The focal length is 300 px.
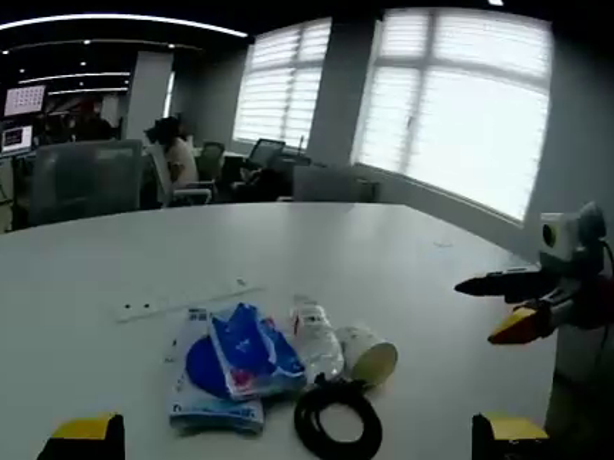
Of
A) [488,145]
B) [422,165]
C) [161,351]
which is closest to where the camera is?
[161,351]

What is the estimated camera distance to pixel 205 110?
5.358m

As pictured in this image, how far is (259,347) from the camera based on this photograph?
36.1 cm

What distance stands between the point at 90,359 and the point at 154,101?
578.8 cm

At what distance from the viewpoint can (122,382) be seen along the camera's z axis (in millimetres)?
295

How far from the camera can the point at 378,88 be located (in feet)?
9.190

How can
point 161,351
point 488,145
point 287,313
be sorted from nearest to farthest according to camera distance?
point 161,351 → point 287,313 → point 488,145

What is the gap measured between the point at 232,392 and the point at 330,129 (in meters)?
3.295

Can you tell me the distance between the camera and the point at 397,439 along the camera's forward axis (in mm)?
278

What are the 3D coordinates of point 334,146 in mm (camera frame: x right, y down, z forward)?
(299, -929, 3268)

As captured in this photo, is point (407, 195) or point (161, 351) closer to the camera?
point (161, 351)

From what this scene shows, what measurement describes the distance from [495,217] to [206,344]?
2.303 m

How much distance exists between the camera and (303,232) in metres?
0.900

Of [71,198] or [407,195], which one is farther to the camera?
[407,195]

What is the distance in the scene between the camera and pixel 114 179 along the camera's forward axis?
0.957 m

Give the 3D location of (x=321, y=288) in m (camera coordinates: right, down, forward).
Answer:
(0.030, 0.118, 0.596)

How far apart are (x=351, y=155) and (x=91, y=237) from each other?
9.009 feet

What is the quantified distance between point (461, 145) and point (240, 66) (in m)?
3.788

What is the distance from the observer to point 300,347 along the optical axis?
398mm

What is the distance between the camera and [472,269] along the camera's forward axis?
33.24 inches

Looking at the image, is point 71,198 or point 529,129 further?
point 529,129

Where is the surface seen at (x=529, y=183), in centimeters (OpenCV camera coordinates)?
(163.2, -41.8, 178.9)

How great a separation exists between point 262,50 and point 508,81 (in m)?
3.660
